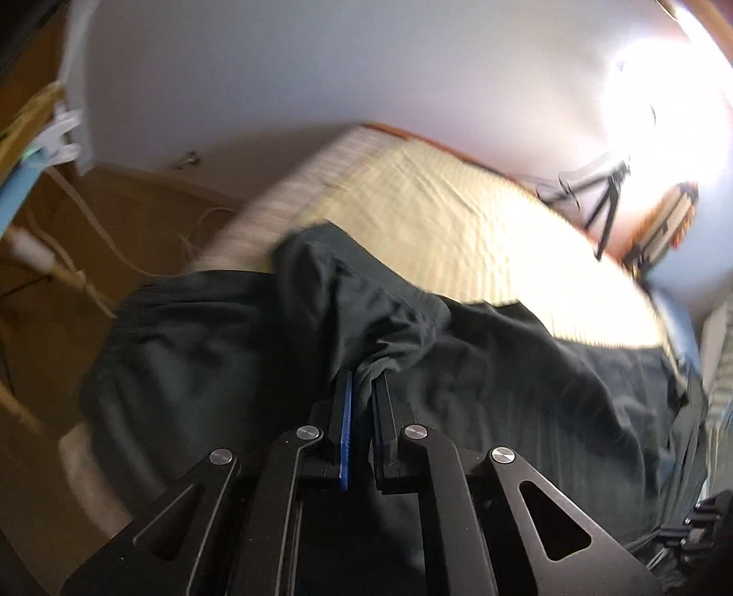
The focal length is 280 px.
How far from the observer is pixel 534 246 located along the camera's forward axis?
267 millimetres

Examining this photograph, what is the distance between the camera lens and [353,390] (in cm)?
11.1

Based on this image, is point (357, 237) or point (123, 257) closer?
point (357, 237)

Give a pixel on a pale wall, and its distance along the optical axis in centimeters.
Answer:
[321, 69], 38.4 centimeters

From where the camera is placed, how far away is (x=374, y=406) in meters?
0.094

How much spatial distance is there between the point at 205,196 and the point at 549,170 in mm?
832

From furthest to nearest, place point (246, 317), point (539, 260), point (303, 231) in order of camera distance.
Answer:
point (539, 260) → point (303, 231) → point (246, 317)

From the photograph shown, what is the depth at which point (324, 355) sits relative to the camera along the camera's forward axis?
0.126 m

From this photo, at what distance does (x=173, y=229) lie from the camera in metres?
0.587

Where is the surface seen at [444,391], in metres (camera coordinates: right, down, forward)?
(0.041, 0.045, 0.137)

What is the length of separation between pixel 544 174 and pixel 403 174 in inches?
13.32

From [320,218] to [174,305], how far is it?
0.390ft

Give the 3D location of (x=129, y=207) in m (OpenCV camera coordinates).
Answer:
(-0.694, -0.283, 0.590)

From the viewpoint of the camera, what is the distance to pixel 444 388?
138mm

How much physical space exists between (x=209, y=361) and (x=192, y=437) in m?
0.040

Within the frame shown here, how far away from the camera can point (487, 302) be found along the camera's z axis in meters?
0.176

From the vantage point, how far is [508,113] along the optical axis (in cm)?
35.9

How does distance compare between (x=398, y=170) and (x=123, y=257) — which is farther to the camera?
(x=123, y=257)
